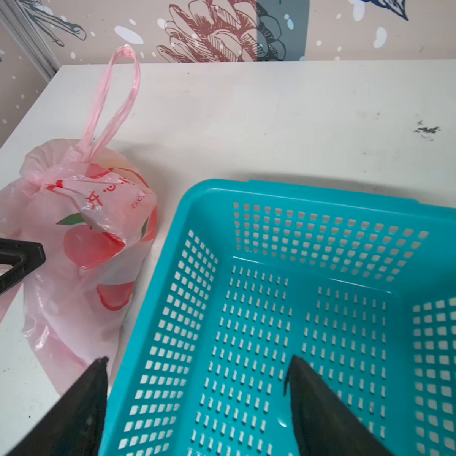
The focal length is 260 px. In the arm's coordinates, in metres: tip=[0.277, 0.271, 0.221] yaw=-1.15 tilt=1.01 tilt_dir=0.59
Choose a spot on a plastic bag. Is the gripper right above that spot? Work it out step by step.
Plastic bag: at (88, 253)
Where the gripper would land: (248, 376)
Gap right in the picture ≈ -0.131 m
Gap up in the picture ≈ 0.097 m
Picture right, in the arm's axes = (cos(yaw), sin(yaw)) = (cos(-1.15), sin(-1.15)) = (0.408, -0.913)
Picture up, in the arm's axes = (-sin(yaw), cos(yaw)) = (0.913, 0.408)
Move = gap right × picture right + gap up × picture up = -0.131 × (0.408, -0.913) + 0.097 × (0.913, 0.408) = (0.035, 0.159) m
New position = tip + move = (0.277, 0.271) + (0.035, 0.159) = (0.312, 0.430) m
Length of the move = √(0.035² + 0.159²) = 0.163 m
Lined up (within 0.02 m)? 0.163 ≥ 0.02, so no
